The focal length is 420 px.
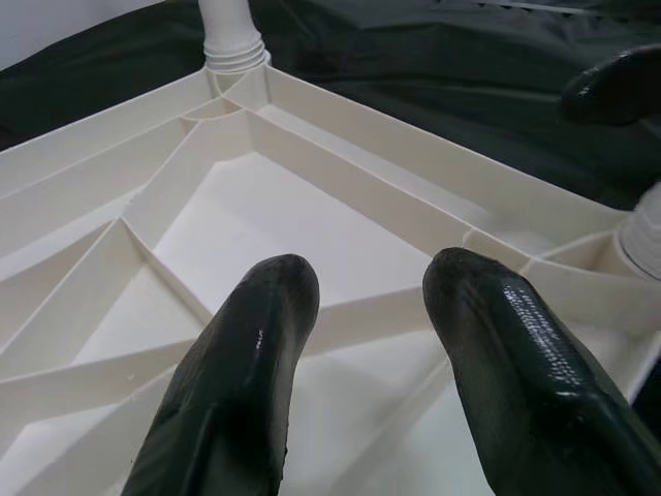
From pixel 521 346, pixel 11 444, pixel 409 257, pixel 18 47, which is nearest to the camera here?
pixel 521 346

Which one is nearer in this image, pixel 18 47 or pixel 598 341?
pixel 598 341

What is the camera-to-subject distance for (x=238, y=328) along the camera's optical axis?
0.214 ft

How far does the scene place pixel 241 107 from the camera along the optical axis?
0.289 m

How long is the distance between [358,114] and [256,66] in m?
0.100

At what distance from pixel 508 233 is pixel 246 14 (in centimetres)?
24.3

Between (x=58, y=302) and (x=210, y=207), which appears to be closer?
(x=58, y=302)

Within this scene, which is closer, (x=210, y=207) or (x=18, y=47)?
(x=210, y=207)

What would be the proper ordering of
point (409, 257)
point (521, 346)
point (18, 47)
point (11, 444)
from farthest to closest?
point (18, 47), point (409, 257), point (11, 444), point (521, 346)

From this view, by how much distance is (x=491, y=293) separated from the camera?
7.0cm

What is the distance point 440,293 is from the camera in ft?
0.298

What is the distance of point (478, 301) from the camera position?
0.235ft

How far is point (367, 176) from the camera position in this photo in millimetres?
227

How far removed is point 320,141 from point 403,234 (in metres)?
0.110

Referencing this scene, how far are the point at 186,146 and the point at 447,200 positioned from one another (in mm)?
163

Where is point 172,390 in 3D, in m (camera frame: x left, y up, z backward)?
(0.025, -0.021, -0.062)

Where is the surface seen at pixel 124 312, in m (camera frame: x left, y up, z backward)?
(0.101, -0.030, -0.199)

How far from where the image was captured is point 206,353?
6.3cm

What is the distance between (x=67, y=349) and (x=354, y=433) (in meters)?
0.126

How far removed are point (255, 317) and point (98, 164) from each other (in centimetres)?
23.7

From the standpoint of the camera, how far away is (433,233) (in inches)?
8.09

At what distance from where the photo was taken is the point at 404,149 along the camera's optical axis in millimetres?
260

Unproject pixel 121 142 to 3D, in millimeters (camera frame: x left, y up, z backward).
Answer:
(136, 69, -262)
